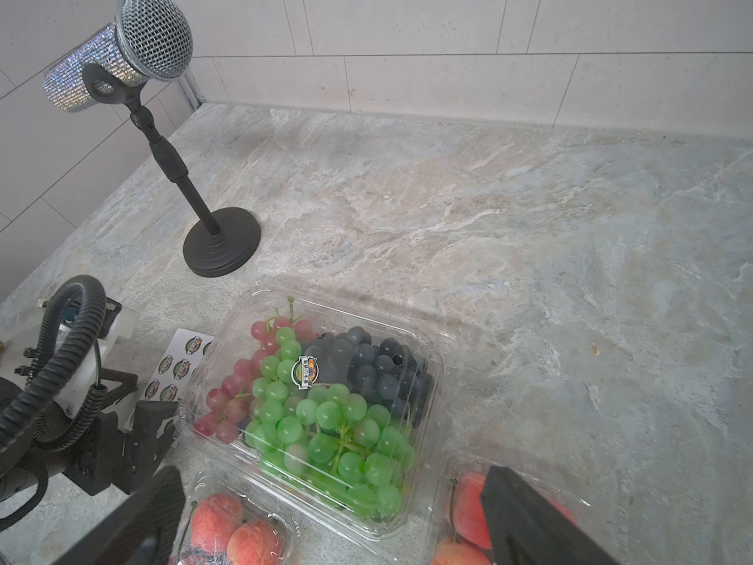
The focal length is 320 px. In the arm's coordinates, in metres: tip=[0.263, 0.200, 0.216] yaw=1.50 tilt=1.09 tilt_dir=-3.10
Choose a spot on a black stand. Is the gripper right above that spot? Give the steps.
Black stand: pixel (224, 238)
Going straight down, the gripper lands at: (378, 514)
Offset right in the image ≈ -0.195 m
Offset up in the image ≈ 0.311 m
Image right, in the arm's axes = (cos(yaw), sin(yaw)) = (cos(1.50), sin(1.50)) = (0.071, 0.997)
Image up, in the arm's axes = (-sin(yaw), cos(yaw)) = (-0.997, 0.071)
Move = offset right × image right + offset up × image up = -0.195 × (0.071, 0.997) + 0.311 × (-0.997, 0.071) = (-0.324, -0.172) m
Goal = tip + move = (0.263, 0.200) + (-0.324, -0.172) = (-0.061, 0.028) m
Length of the move = √((-0.324)² + (-0.172)²) = 0.367 m
Lined up (within 0.02 m)? 0.367 ≥ 0.02, so no
